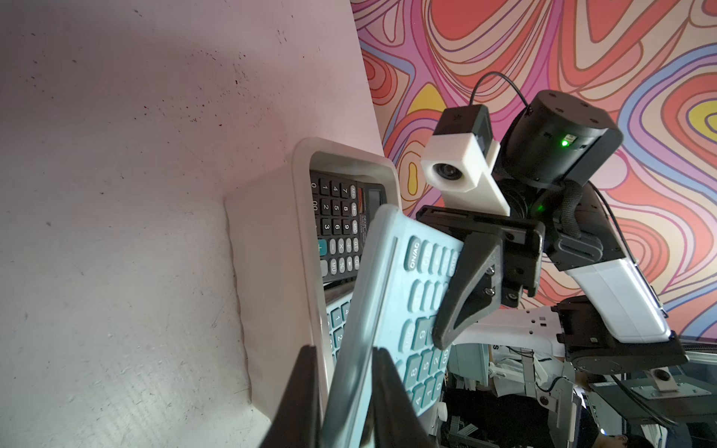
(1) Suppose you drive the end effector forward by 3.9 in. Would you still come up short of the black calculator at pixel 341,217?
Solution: Yes.
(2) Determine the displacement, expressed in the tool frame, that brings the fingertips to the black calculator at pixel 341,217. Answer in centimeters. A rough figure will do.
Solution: 2 to the left, 5 down, 21 forward
